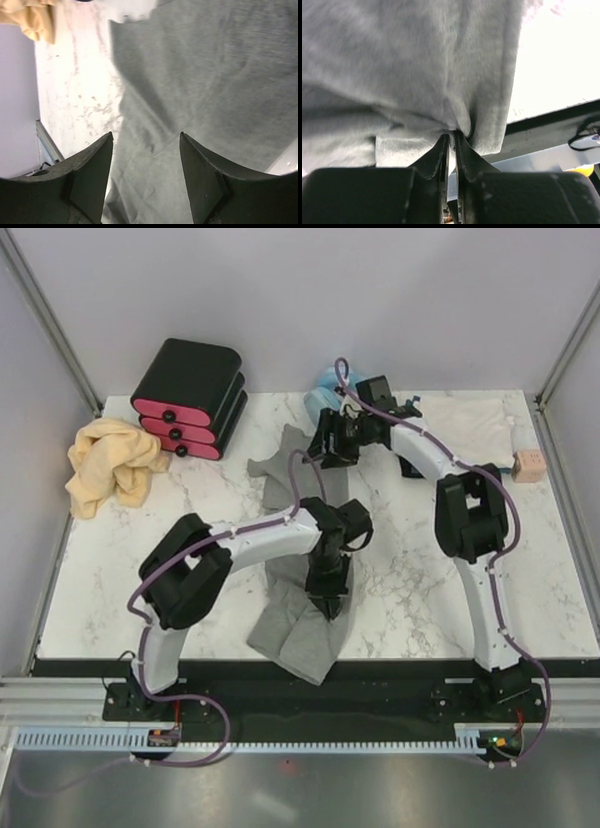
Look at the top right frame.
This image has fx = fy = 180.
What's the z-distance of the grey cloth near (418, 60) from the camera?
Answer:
~10.8 centimetres
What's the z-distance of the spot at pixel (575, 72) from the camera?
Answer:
~15.9 centimetres
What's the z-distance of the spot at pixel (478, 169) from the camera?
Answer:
~7.7 centimetres
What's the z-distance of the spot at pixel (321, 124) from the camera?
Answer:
~13.3 centimetres
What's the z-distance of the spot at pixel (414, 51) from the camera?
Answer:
~10.3 centimetres
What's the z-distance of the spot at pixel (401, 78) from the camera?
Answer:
~11.4 centimetres
